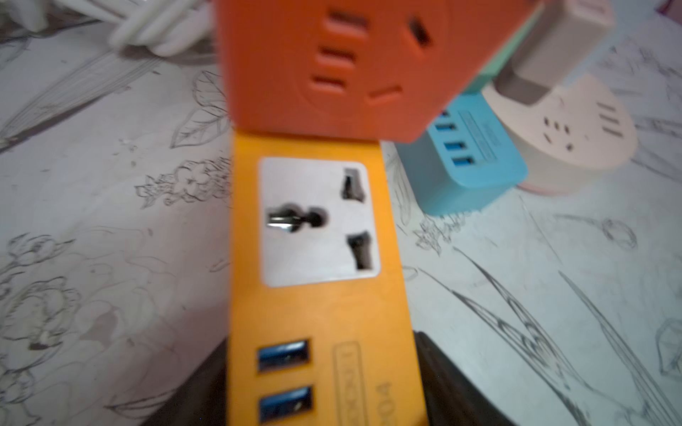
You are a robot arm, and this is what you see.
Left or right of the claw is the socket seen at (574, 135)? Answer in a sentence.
Measured against the claw, the socket seen at (574, 135) lies right.
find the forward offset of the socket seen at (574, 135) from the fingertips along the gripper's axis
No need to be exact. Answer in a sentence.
For the fingertips to be even with the socket seen at (574, 135), the arm must advance 8 centimeters.
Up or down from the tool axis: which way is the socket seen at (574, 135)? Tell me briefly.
The gripper should go up.
